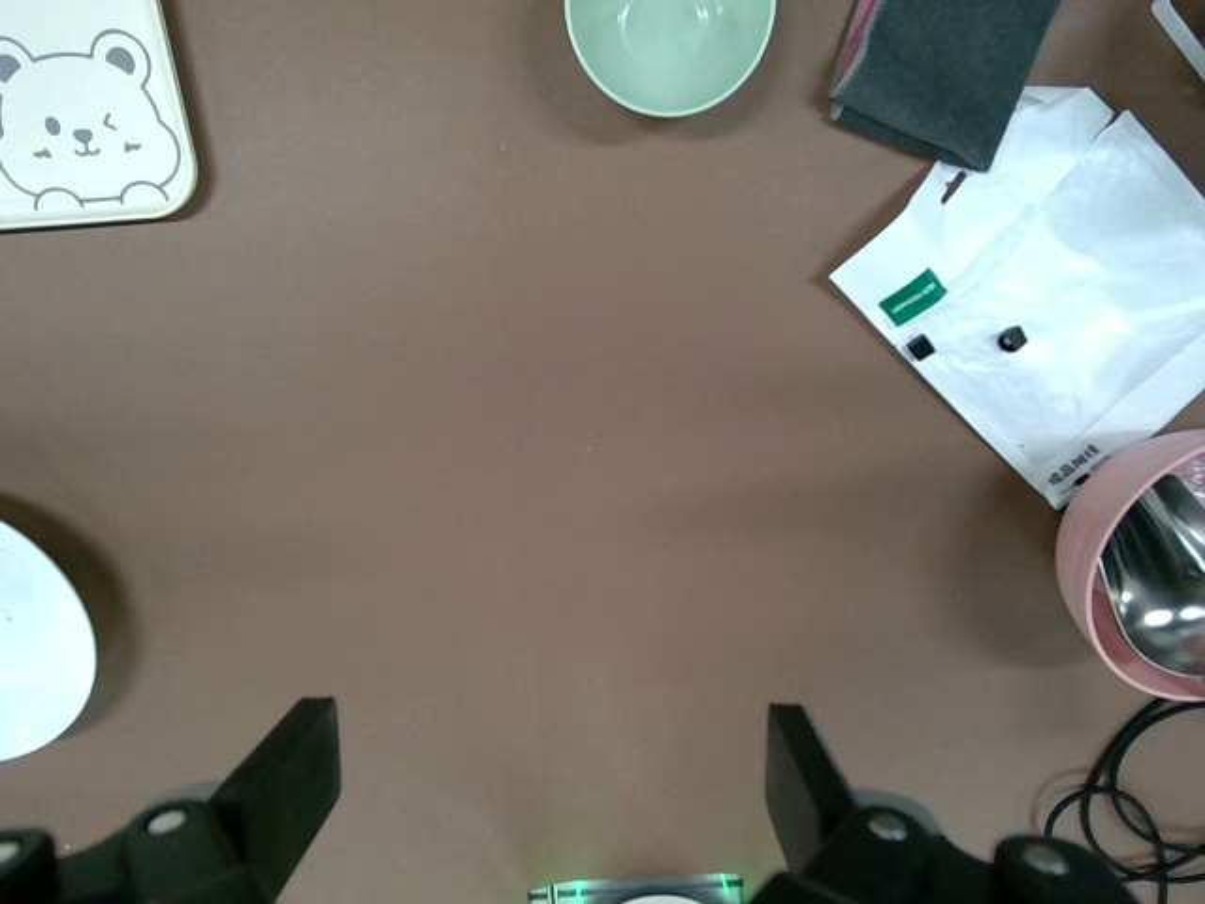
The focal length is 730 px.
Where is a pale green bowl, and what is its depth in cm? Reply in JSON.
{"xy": [667, 57], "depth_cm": 45.7}
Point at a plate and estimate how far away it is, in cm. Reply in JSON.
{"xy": [48, 641], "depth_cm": 55.7}
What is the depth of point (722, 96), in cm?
43.5
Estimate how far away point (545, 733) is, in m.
0.61
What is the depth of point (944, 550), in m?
0.57
